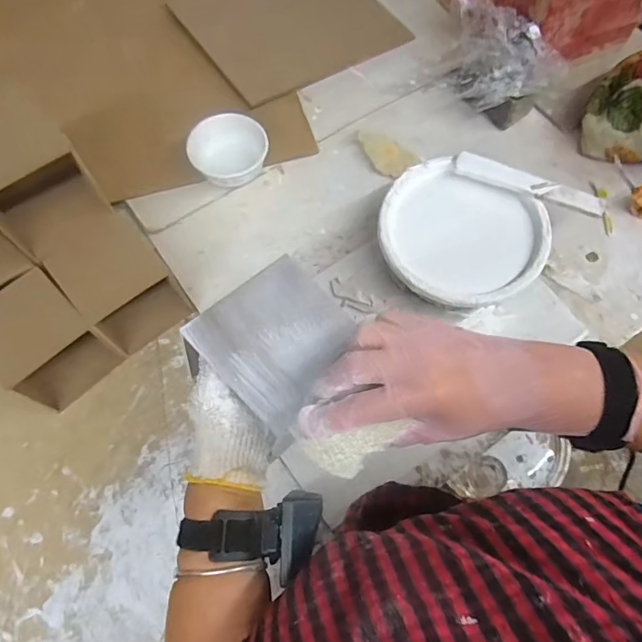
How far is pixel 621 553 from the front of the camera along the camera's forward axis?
0.745 ft

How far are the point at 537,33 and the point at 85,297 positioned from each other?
0.75m

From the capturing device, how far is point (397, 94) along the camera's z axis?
32.37 inches

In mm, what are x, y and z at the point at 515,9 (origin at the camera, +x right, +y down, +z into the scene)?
(292, -457, 758)

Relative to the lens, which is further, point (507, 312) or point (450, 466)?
point (507, 312)

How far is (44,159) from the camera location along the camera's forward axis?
524 mm

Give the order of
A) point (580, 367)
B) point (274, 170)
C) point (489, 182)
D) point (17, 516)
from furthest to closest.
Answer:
point (274, 170)
point (489, 182)
point (17, 516)
point (580, 367)

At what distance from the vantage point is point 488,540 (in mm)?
264

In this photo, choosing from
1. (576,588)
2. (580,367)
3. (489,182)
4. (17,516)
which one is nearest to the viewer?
(576,588)

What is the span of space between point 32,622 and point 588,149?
3.352 feet

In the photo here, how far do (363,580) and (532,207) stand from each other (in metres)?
0.56

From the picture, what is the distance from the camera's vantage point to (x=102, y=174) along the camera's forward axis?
75.7cm

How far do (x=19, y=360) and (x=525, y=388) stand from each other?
0.52 meters

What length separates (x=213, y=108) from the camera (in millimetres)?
805

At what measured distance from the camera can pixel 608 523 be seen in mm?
250

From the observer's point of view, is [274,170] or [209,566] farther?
[274,170]

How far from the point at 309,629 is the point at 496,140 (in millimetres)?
793

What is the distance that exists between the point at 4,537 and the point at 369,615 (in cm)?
53.8

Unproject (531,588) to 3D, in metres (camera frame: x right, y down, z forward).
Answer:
(0.104, 0.132, 0.215)

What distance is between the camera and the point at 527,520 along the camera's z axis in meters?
0.27

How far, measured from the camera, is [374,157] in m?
0.78

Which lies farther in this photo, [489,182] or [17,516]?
[489,182]

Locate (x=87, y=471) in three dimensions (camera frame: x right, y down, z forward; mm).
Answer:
(-296, 195, 596)
